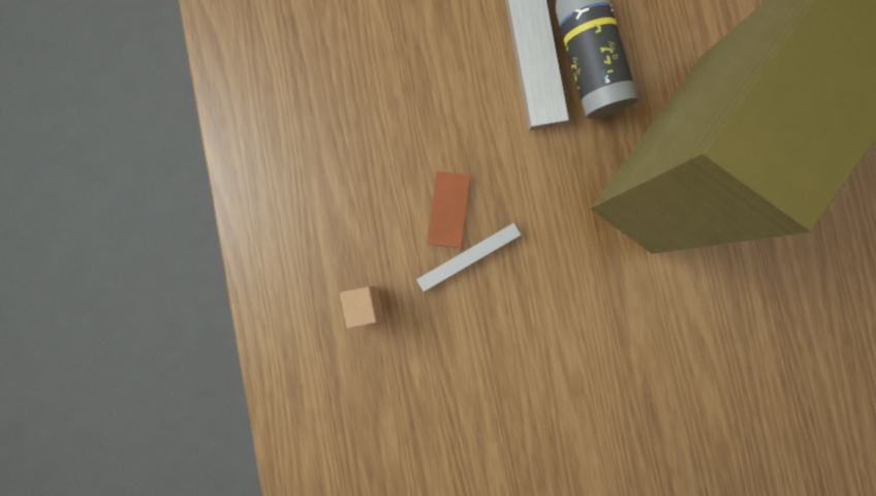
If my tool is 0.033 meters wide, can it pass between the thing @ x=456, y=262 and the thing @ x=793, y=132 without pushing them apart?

yes

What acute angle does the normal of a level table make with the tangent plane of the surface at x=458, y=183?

around 90°

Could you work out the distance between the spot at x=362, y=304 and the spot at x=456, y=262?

around 0.096 meters

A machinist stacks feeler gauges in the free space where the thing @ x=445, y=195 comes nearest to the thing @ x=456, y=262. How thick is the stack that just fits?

around 0.005 meters

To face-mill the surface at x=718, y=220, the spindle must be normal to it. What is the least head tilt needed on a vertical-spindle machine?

around 90°

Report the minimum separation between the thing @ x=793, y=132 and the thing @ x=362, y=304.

around 0.200 meters

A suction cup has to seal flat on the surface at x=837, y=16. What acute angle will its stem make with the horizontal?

around 90°

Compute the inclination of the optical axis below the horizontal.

around 86°

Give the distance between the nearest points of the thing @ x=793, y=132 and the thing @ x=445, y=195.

around 0.109 meters

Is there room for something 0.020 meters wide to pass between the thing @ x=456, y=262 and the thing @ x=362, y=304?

yes

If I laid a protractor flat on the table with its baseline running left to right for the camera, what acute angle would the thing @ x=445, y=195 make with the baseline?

around 82°

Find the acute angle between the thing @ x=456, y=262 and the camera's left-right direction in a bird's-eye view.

around 30°

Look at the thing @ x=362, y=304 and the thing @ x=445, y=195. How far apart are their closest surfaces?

around 0.057 meters

